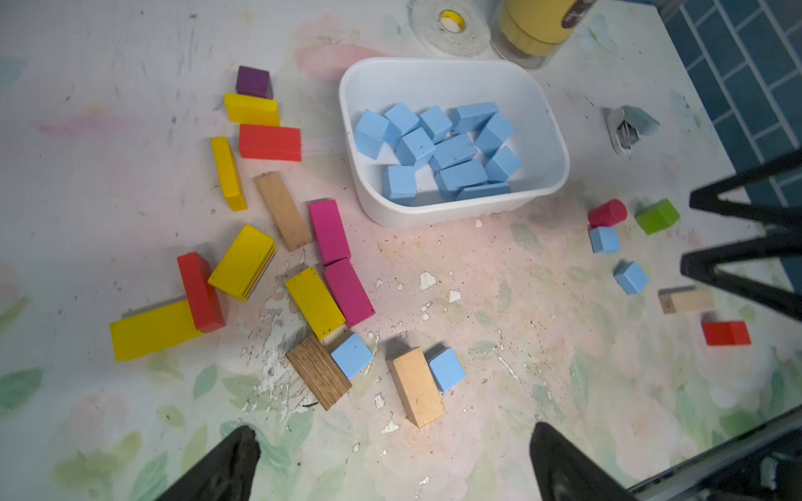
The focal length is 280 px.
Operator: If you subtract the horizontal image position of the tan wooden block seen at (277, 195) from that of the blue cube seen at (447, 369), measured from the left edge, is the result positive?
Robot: Yes
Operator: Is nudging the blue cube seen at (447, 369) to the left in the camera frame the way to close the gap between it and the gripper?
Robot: Yes
